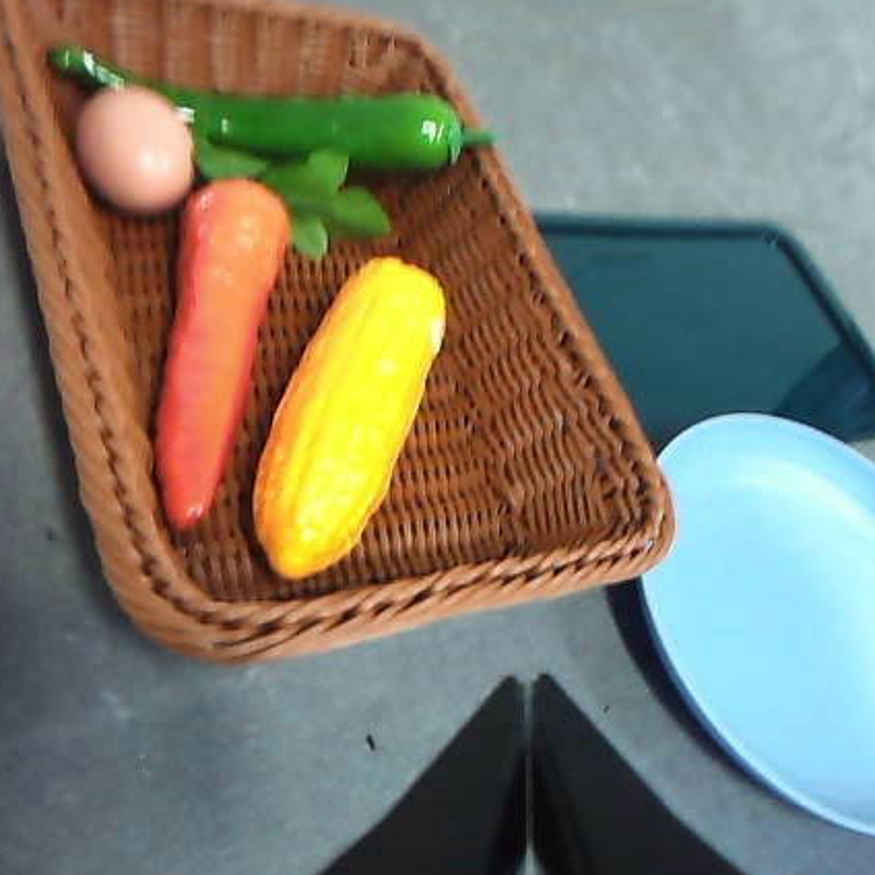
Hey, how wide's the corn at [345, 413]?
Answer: To fit around the corn at [345, 413], the fingers should spread 4.5 cm.
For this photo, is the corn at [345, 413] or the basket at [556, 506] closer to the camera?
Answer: Out of the corn at [345, 413] and the basket at [556, 506], closest to the camera is the corn.
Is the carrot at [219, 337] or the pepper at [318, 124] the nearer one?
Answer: Comparing the carrot at [219, 337] with the pepper at [318, 124], the nearer to the camera is the carrot.
